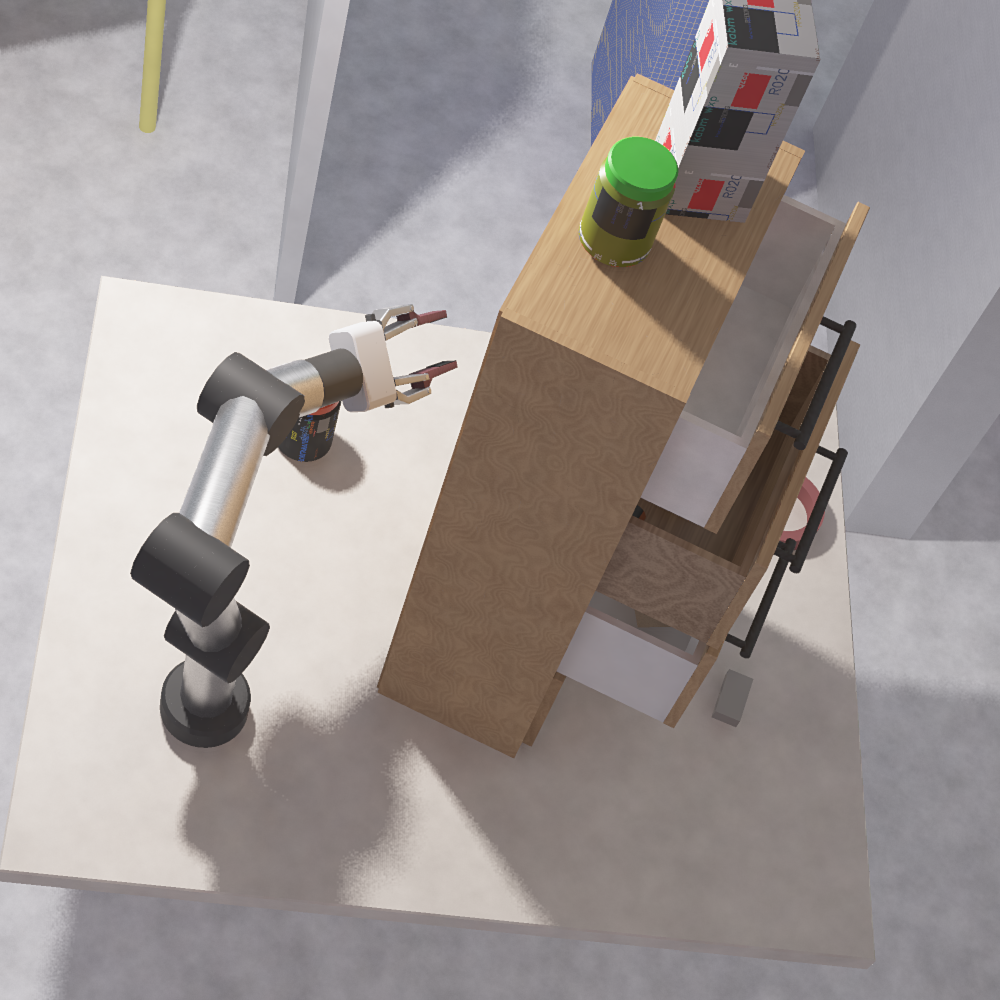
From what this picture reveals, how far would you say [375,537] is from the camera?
228.7 centimetres

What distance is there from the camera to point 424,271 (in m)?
3.380

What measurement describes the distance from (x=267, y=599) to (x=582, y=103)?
169.7 centimetres

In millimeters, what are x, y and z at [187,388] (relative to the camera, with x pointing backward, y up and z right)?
(-2342, 128, -359)

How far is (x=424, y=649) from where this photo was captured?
207.6 centimetres

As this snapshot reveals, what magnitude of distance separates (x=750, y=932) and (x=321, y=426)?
716 millimetres

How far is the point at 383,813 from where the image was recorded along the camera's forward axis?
2.115m

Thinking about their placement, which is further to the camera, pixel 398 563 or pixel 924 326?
pixel 924 326

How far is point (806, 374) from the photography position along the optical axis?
77.40 inches

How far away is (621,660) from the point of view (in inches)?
77.77

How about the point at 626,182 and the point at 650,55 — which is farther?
the point at 650,55

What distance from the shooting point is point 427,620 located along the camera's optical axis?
2.029 metres

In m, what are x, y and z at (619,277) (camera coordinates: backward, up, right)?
(-1.668, 0.182, 0.098)

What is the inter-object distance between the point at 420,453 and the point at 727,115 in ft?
2.734

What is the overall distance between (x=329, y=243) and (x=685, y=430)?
1.796 m

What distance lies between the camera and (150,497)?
2257 mm
